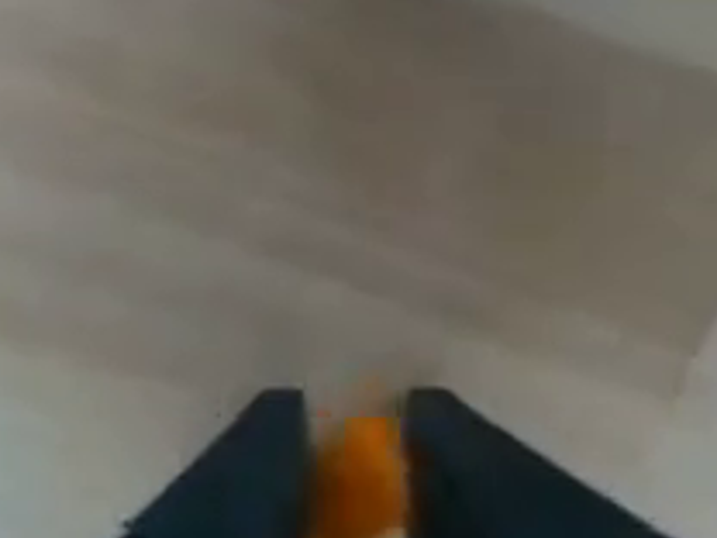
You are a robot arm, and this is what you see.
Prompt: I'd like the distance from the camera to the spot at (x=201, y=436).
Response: 0.109 meters

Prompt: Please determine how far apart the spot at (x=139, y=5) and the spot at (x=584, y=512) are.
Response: 0.053 meters

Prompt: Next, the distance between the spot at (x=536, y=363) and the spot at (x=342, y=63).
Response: 0.034 meters

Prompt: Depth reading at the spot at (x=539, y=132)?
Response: 0.099 meters

